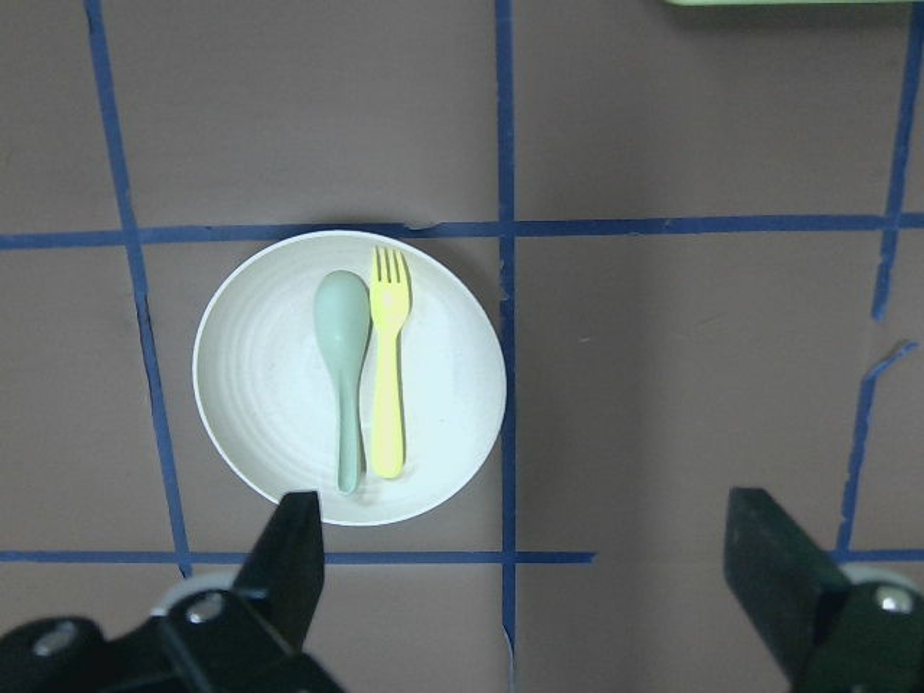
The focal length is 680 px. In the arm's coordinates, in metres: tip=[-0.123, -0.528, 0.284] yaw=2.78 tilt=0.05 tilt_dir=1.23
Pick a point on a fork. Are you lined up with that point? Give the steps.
Fork: at (386, 377)
Going straight down, the gripper lands at: (500, 290)
Error right in the picture ≈ -0.074 m
Error up in the picture ≈ -0.055 m
Picture right, in the arm's axes = (cos(yaw), sin(yaw)) = (cos(2.78), sin(2.78)) = (-0.935, 0.354)
Picture up, in the arm's axes = (-sin(yaw), cos(yaw)) = (-0.354, -0.935)
Move = error right * picture right + error up * picture up = -0.074 * (-0.935, 0.354) + (-0.055) * (-0.354, -0.935) = (0.089, 0.025) m
New position = tip + move = (-0.123, -0.528) + (0.089, 0.025) = (-0.034, -0.503) m
Length of the move = sqrt(0.089^2 + 0.025^2) = 0.092 m
Lined up (within 0.02 m)? 0.092 >= 0.02, so no
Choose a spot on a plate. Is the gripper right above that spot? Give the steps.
Plate: at (260, 391)
Going straight down, the gripper lands at: (500, 290)
Error right in the picture ≈ -0.163 m
Error up in the picture ≈ -0.068 m
Picture right, in the arm's axes = (cos(yaw), sin(yaw)) = (cos(2.78), sin(2.78)) = (-0.935, 0.354)
Picture up, in the arm's axes = (-sin(yaw), cos(yaw)) = (-0.354, -0.935)
Move = error right * picture right + error up * picture up = -0.163 * (-0.935, 0.354) + (-0.068) * (-0.354, -0.935) = (0.176, 0.006) m
New position = tip + move = (-0.123, -0.528) + (0.176, 0.006) = (0.053, -0.522) m
Length of the move = sqrt(0.176^2 + 0.006^2) = 0.176 m
Lined up (within 0.02 m)? 0.176 >= 0.02, so no
